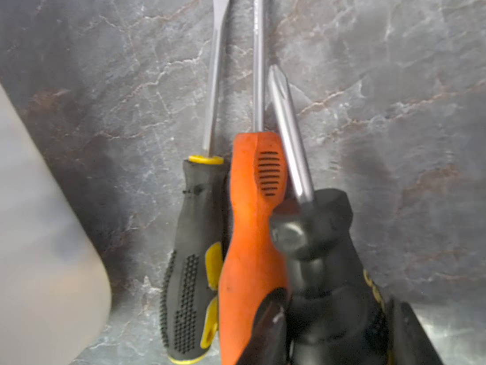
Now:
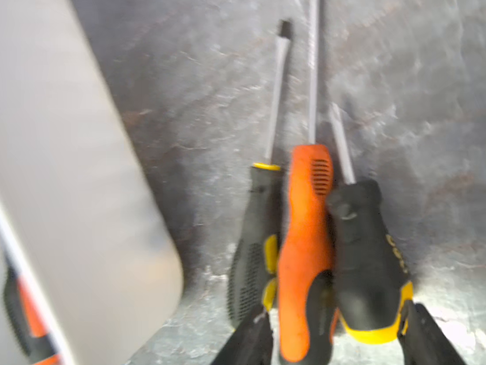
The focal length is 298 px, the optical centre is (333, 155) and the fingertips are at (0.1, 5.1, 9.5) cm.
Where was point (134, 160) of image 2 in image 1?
[35, 150]
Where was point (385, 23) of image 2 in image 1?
out of view
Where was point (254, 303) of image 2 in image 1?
[193, 328]
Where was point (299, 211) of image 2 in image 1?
[243, 217]
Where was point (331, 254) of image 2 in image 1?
[283, 270]
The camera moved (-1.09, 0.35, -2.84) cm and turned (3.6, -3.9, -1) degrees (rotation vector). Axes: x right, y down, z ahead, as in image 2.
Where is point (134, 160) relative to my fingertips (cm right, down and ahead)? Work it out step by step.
In image 1: (35, 150)
Lens distortion: small
Without the rotation = (35, 150) rotated by (-3.6, 3.9, 1) degrees = (73, 164)
Disparity in x = 73 − 134 = -61 px
Pixels from centre = 73 − 333 = -260 px
Depth = (focal length × move right − pixels from centre × move ahead) ÷ disparity = (298 × (-1.09) − (-260) × (-2.84)) ÷ (-61) = (-324.82 − 738.4) ÷ (-61) = -1063.22 ÷ (-61) = 17.4 cm
Right of the camera = (x − centre x) × depth ÷ focal length = (134 − 333) × 17.4 ÷ 298 = -11.6 cm
Down from the camera = (y − centre y) × depth ÷ focal length = (160 − 155) × 17.4 ÷ 298 = 0.3 cm
Offset = (right, down, depth) − fingertips = (-11.6, 0.3, 17.4) − (0.1, 5.1, 9.5) = (-11.7, -4.8, 7.9) cm
Would the fingertips close on that exact spot? no
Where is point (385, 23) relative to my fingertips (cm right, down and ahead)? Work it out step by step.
In image 1: out of view, so can't triangulate
Depth by eye ≈ 14.5 cm
Right of the camera ≈ 2.5 cm
Down from the camera ≈ -6.0 cm
Offset = (right, down, depth) − fingertips = (2.5, -6.0, 14.5) − (0.1, 5.1, 9.5) = (2.4, -11.1, 5.0) cm
Would the fingertips close on that exact spot? no
